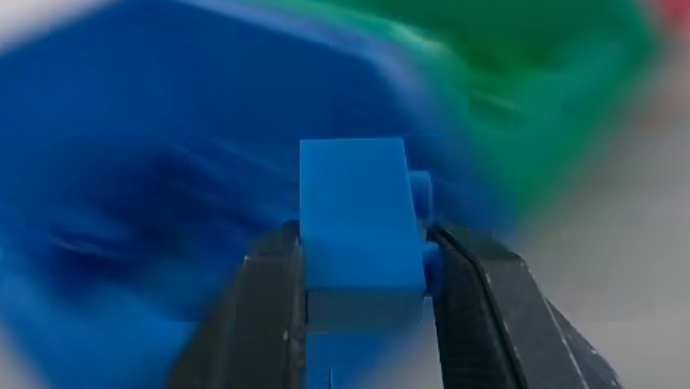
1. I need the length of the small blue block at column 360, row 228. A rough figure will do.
Roughly 3 cm
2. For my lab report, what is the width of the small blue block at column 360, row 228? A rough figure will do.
Roughly 2 cm
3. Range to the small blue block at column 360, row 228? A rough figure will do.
Roughly 9 cm
